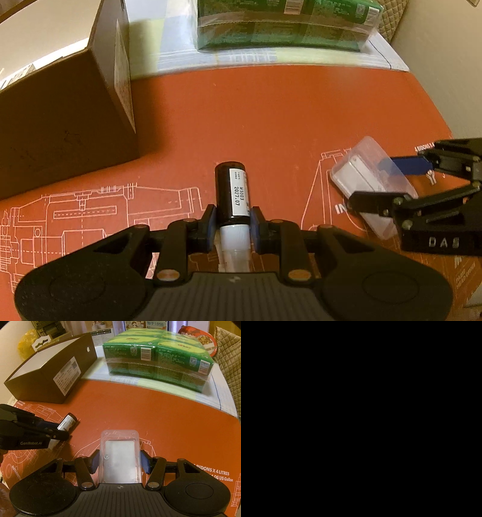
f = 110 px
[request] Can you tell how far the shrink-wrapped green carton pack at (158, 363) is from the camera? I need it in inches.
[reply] 8.5 inches
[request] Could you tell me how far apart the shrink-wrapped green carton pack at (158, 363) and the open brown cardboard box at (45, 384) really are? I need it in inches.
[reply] 10.4 inches
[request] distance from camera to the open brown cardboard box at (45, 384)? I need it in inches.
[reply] 8.2 inches
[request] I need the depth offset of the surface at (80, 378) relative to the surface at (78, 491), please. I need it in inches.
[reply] 10.4 inches
